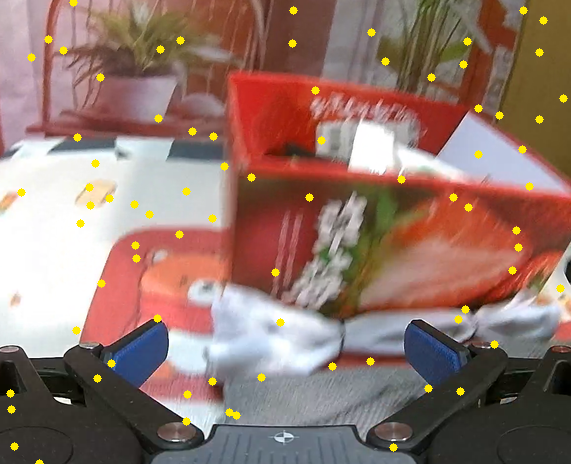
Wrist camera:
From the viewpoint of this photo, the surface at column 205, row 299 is 26.7 centimetres away.
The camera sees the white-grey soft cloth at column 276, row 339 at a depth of 21.0 centimetres.
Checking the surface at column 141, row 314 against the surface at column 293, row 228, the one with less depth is the surface at column 293, row 228.
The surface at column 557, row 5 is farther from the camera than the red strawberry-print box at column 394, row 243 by 24.5 centimetres.
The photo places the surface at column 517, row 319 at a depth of 24.4 centimetres.
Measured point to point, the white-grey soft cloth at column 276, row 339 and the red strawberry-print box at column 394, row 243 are 9.2 centimetres apart.
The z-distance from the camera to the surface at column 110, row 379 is 7.3 centimetres.
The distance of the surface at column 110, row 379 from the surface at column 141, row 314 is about 18.4 centimetres.
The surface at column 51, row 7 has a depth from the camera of 44.8 centimetres.
